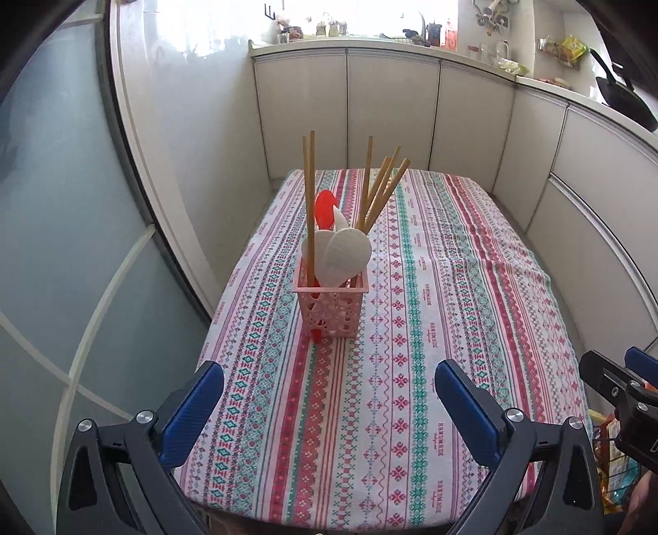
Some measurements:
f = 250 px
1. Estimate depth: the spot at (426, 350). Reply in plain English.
In camera coordinates, the spot at (426, 350) has a depth of 31.5 centimetres.
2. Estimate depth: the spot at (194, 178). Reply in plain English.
In camera coordinates, the spot at (194, 178) has a depth of 57.5 centimetres.
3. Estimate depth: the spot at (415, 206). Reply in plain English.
In camera coordinates, the spot at (415, 206) has a depth of 55.4 centimetres.
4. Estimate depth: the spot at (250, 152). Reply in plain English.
In camera coordinates, the spot at (250, 152) has a depth of 93.3 centimetres.
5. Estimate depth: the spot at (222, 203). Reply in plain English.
In camera coordinates, the spot at (222, 203) has a depth of 76.0 centimetres.
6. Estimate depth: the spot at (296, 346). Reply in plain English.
In camera coordinates, the spot at (296, 346) has a depth of 32.5 centimetres.
